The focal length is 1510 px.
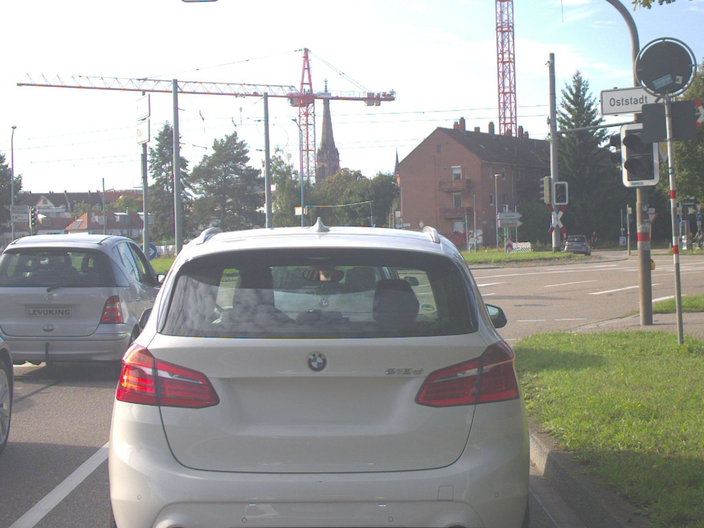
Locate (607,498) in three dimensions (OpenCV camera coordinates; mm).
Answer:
(1365, 1246, 8068)

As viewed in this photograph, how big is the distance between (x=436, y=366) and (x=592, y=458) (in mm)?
3596

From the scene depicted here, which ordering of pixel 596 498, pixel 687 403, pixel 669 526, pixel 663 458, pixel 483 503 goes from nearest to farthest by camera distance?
pixel 483 503
pixel 669 526
pixel 596 498
pixel 663 458
pixel 687 403

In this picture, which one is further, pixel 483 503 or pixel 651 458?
pixel 651 458

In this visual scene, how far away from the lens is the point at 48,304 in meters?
15.5

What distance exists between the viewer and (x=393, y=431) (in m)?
5.88

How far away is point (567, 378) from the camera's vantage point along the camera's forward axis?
1393cm

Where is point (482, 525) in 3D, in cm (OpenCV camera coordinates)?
(51, 100, 584)

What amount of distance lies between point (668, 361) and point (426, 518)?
1047 cm

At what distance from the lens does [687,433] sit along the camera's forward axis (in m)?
10.1

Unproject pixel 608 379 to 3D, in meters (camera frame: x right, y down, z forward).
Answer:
(2.33, 1.04, 13.73)

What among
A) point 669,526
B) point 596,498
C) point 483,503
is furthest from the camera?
point 596,498

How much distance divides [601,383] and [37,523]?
21.2ft

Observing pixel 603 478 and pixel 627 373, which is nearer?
pixel 603 478

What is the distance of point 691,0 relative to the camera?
31.5ft

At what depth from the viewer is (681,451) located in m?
9.27

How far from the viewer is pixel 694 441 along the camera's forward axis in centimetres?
988

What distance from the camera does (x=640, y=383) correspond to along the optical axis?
13.2 meters

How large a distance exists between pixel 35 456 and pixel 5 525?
8.50ft

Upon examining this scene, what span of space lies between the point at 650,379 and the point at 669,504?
19.7 feet

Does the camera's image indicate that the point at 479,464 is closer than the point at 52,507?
Yes

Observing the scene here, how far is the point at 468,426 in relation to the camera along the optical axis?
5.90 metres

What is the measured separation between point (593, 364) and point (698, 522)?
27.0ft
